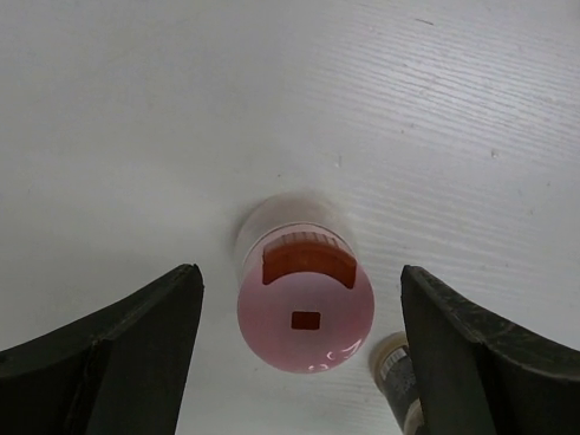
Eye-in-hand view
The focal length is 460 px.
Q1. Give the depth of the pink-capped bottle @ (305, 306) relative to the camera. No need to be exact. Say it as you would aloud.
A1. fifteen centimetres

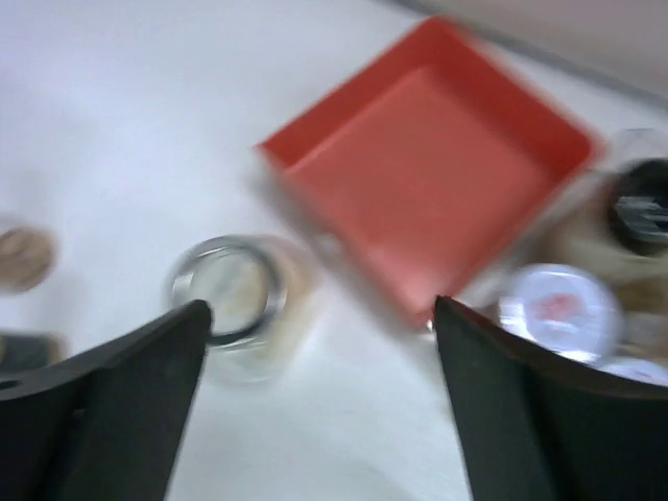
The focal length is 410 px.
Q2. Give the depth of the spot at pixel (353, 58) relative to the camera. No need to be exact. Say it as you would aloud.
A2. forty-one centimetres

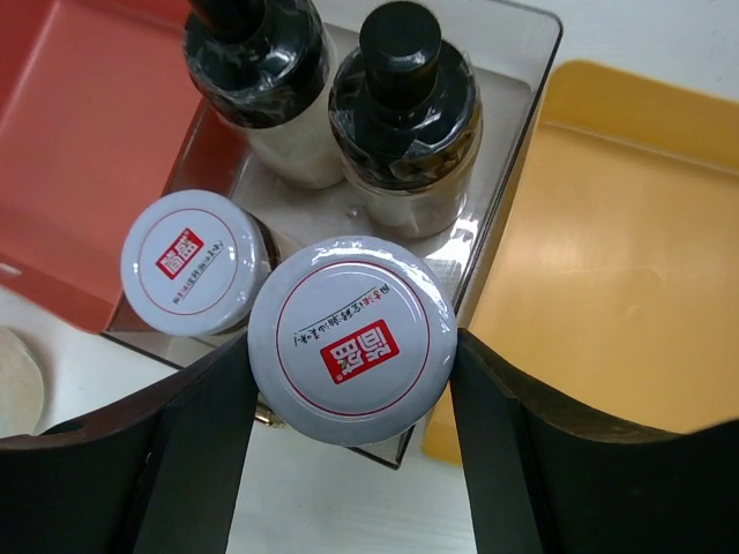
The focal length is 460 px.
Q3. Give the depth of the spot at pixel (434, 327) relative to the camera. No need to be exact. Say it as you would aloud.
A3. thirteen centimetres

